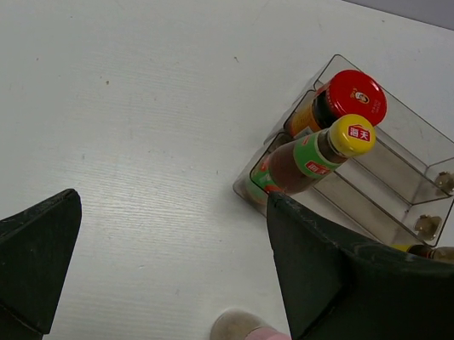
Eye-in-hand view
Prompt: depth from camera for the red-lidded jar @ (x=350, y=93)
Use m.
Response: I'd say 0.337 meters.

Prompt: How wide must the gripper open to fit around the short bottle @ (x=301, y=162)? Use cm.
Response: My estimate is 4.0 centimeters.

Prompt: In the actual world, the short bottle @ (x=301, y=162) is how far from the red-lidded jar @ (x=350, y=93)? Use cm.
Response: approx 10.1 centimeters

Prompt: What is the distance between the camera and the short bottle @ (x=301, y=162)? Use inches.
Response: Roughly 11.9 inches from the viewpoint.

